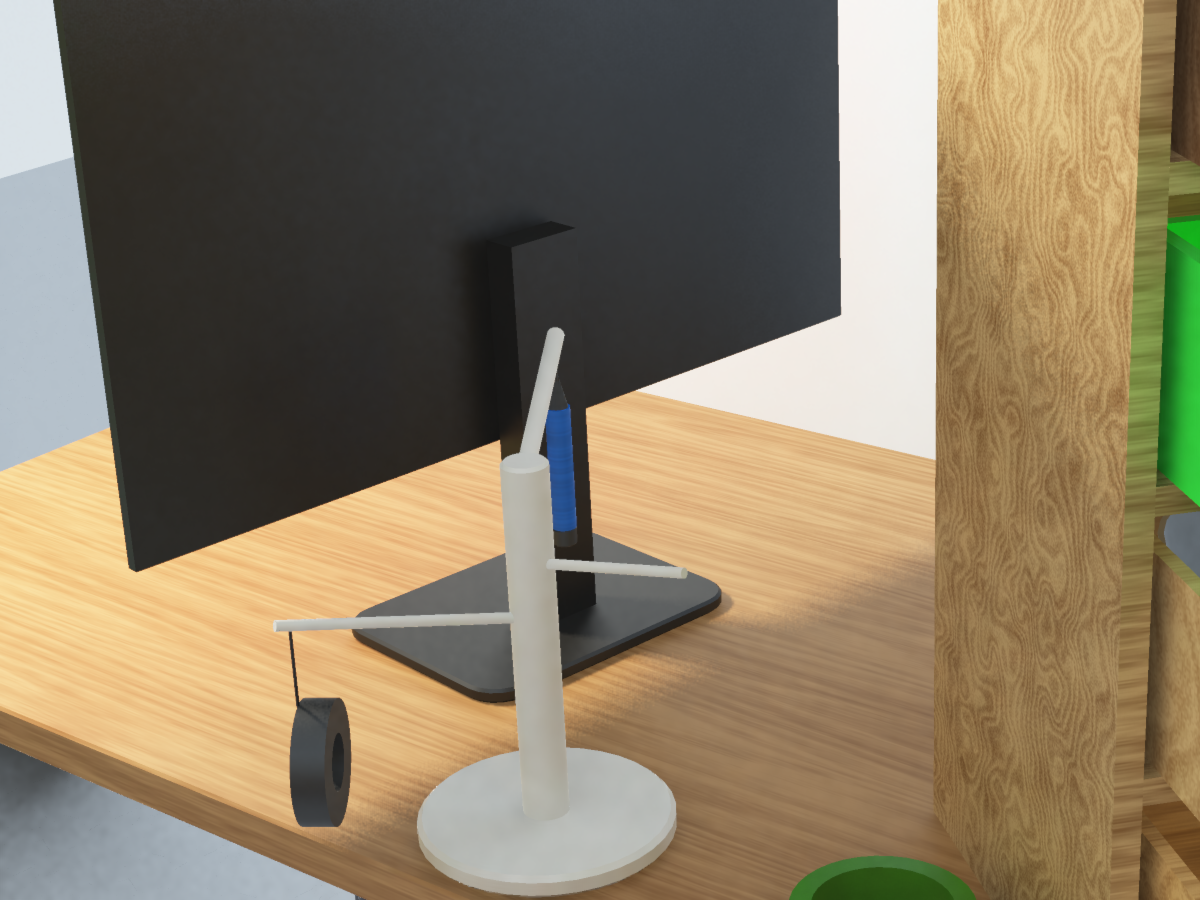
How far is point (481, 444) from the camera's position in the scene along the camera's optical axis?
1.568 m

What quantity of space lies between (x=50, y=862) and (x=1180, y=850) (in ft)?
6.299

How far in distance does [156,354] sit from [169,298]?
0.033 m

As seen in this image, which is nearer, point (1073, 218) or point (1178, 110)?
point (1178, 110)

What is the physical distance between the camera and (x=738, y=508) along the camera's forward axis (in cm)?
180.8

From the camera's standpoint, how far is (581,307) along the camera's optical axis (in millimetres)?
1598

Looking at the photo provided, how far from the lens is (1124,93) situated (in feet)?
3.236

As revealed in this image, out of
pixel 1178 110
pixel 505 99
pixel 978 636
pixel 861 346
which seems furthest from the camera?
pixel 861 346

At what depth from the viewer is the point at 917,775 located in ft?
4.668

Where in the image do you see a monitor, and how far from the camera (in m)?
(431, 253), 1.498 m

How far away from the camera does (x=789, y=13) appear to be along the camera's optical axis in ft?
5.455

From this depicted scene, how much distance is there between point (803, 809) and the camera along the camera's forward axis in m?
1.392

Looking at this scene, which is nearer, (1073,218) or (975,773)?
(1073,218)

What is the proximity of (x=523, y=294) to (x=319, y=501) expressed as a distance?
186 millimetres

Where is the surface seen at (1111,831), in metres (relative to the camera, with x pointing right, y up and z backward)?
(0.237, -0.177, -1.101)

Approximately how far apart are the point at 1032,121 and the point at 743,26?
56.7 cm

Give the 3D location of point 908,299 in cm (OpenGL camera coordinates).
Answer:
(24.0, 11.7, -184.6)

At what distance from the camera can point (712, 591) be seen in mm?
1651
